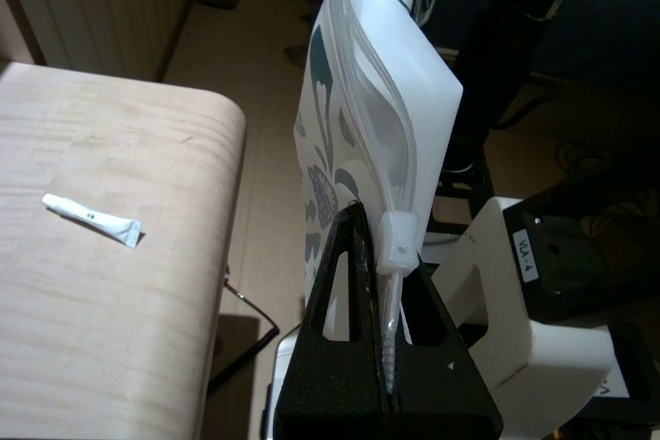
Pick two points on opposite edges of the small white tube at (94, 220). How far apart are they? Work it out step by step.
Actual span ≈ 7.3 cm
Endpoints: (43, 203), (141, 236)
Span in the image = sqrt((141 - 43)^2 + (236 - 203)^2) = 103 px
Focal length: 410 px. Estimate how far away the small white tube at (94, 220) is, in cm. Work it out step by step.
Distance from the camera = focal length * actual span / span in the image = 410 * 7.3 / 103 = 29.1 cm
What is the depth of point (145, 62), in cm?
125.5
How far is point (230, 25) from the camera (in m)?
1.70
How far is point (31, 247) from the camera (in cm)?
27.9
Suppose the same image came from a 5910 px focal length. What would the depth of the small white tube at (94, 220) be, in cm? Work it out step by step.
Distance from the camera = focal length * actual span / span in the image = 5910 * 7.3 / 103 = 418.9 cm
